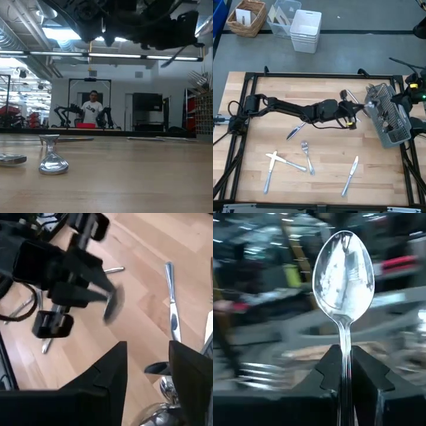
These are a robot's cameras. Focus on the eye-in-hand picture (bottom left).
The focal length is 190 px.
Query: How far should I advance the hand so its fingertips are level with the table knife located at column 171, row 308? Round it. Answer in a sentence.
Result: The approach-axis offset between the TCP and the table knife located at column 171, row 308 is 32 centimetres.
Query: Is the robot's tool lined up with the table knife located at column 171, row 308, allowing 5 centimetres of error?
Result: no
